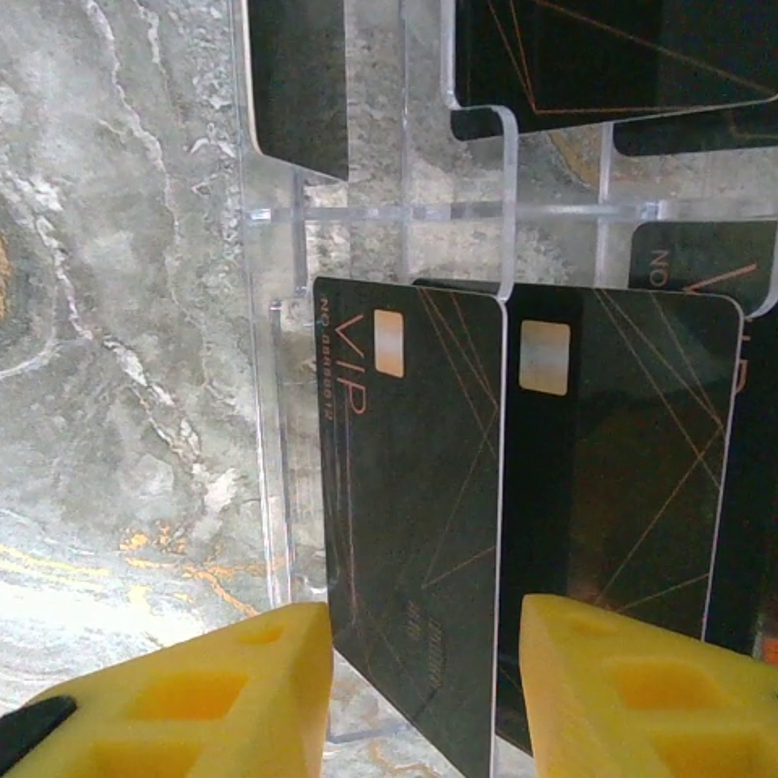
Where does the black VIP card at (409, 355) lie vertically with respect to the gripper's line of approach, according to the wrist camera? Answer: up 3.2 centimeters
Where does the thin credit card at (282, 57) lie vertically with respect to the gripper's line of approach, according to the wrist camera? Answer: up 7.6 centimeters
How far does the black VIP card at (409, 355) sit to either side of the jaws? Answer: left 0.3 centimeters
Horizontal alignment with the thin credit card at (282, 57) requires moving which way, left or right? Answer: left
